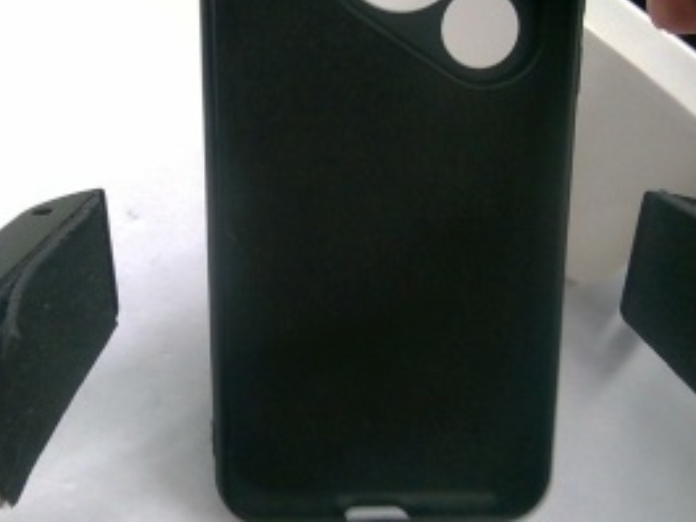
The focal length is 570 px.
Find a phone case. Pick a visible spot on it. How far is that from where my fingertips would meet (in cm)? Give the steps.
Where the fingertips would meet: at (361, 217), depth ≈ 11.2 cm
Phone case: at (384, 258), depth ≈ 12.2 cm
Ahead = object depth - fingertip depth = 12.2 - 11.2 = 1.0 cm
Right of the fingertips ≈ 0.6 cm
Down from the fingertips ≈ 0.9 cm
Distance = √(ahead² + right² + down²) = √(1.0² + 0.6² + 0.9²) = 1.5 cm
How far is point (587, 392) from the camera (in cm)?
23.1
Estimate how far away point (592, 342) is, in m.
0.252
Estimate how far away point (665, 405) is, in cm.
24.6
